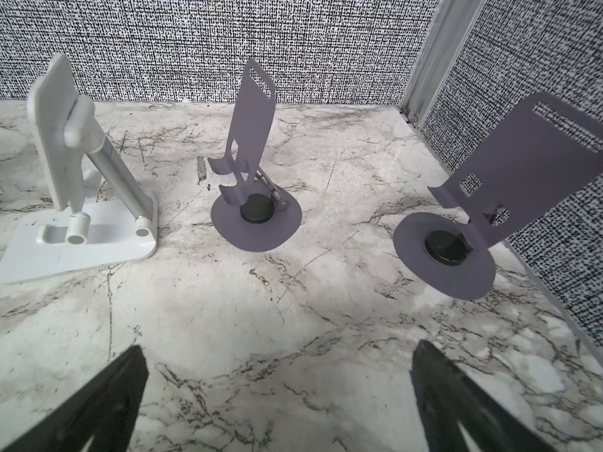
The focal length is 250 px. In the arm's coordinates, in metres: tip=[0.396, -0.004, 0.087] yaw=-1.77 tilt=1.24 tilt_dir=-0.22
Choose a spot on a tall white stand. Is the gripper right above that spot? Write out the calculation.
Tall white stand: at (75, 176)
Spot straight below the gripper: (261, 404)
Error right in the image ≈ -0.123 m
Error up in the image ≈ 0.103 m
Image right, in the arm's axes = (cos(yaw), sin(yaw)) = (cos(-1.77), sin(-1.77)) = (-0.198, -0.980)
Image up, in the arm's axes = (-sin(yaw), cos(yaw)) = (0.980, -0.198)
Move = error right × image right + error up × image up = -0.123 × (-0.198, -0.980) + 0.103 × (0.980, -0.198) = (0.125, 0.100) m
Goal = tip + move = (0.396, -0.004) + (0.125, 0.100) = (0.521, 0.096) m
Length of the move = √(0.125² + 0.100²) = 0.160 m
Lined up (within 0.02 m)? 0.160 ≥ 0.02, so no
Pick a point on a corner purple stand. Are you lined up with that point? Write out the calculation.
Corner purple stand: at (530, 164)
Spot straight below the gripper: (261, 404)
Error right in the image ≈ 0.157 m
Error up in the image ≈ 0.095 m
Image right, in the arm's axes = (cos(yaw), sin(yaw)) = (cos(-1.77), sin(-1.77)) = (-0.198, -0.980)
Image up, in the arm's axes = (-sin(yaw), cos(yaw)) = (0.980, -0.198)
Move = error right × image right + error up × image up = 0.157 × (-0.198, -0.980) + 0.095 × (0.980, -0.198) = (0.062, -0.173) m
Goal = tip + move = (0.396, -0.004) + (0.062, -0.173) = (0.458, -0.177) m
Length of the move = √(0.062² + (-0.173)²) = 0.184 m
Lined up (within 0.02 m)? 0.184 ≥ 0.02, so no
